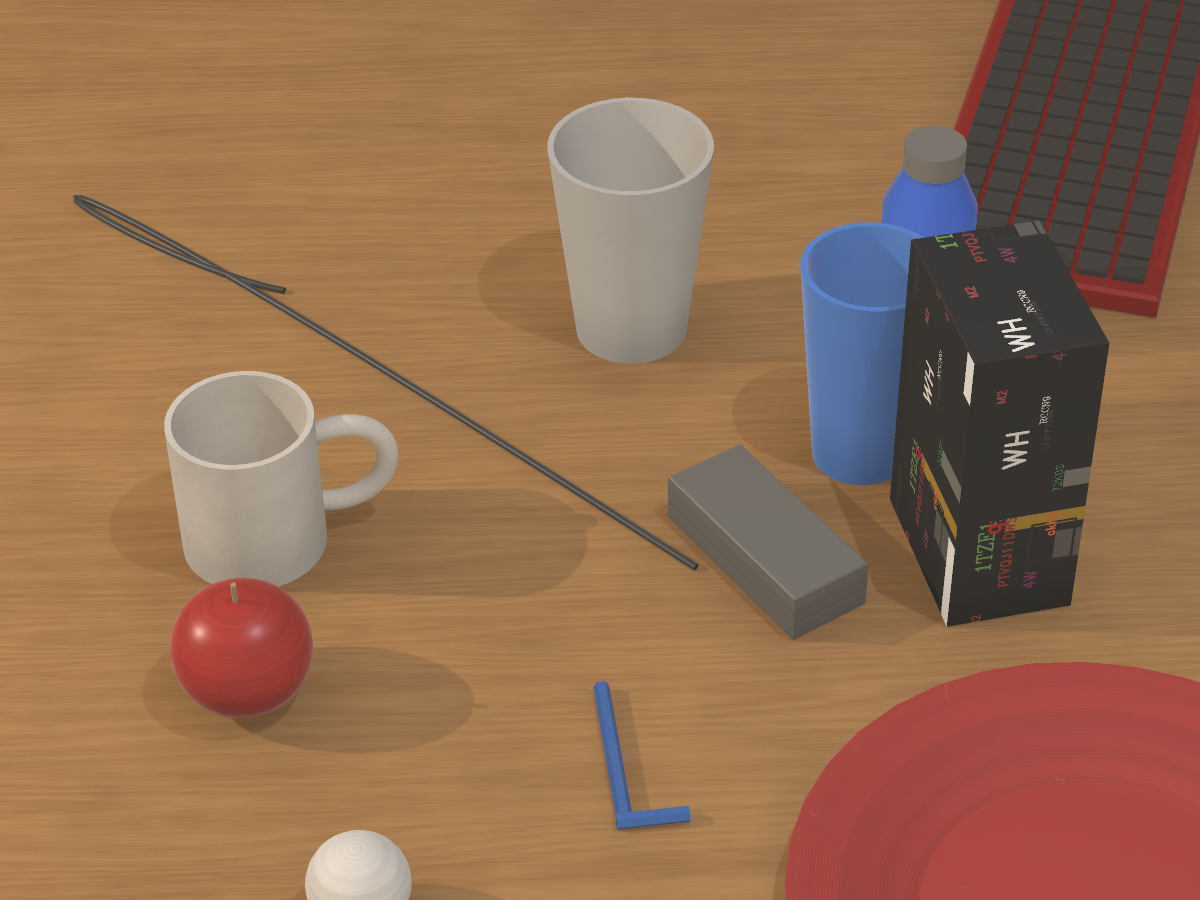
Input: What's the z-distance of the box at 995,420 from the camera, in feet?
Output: 3.8 feet
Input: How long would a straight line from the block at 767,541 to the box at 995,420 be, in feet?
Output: 0.4 feet
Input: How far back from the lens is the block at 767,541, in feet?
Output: 4.0 feet
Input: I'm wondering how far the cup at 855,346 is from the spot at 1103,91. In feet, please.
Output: 1.2 feet
